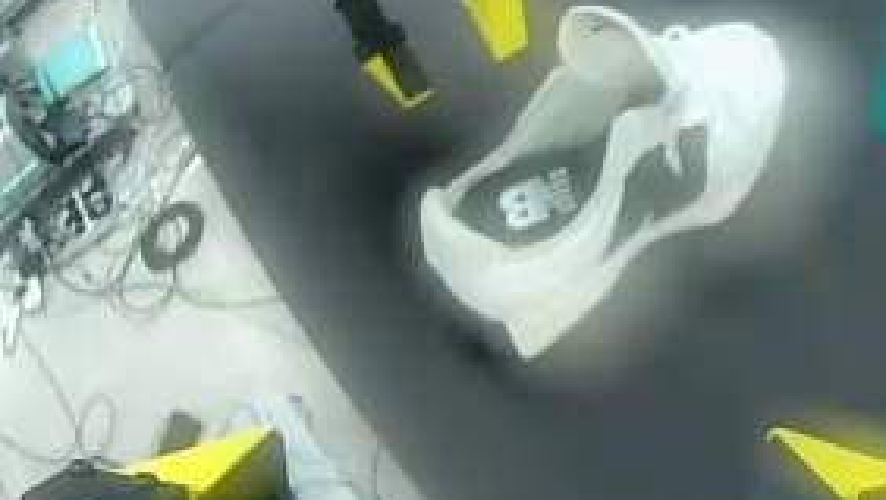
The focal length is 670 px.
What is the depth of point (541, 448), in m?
0.367
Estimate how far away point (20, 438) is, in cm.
124.3
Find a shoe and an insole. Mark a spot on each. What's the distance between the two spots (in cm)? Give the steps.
Shoe: pixel (639, 146), depth ≈ 35.7 cm
Insole: pixel (529, 199), depth ≈ 38.5 cm
Difference in the image plane ≈ 6.6 cm
Depth difference = 38.5 − 35.7 = 2.8 cm
Total distance = √(difference in the image plane² + depth difference²) = √(6.6² + 2.8²) = 7.2 cm
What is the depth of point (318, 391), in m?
1.189
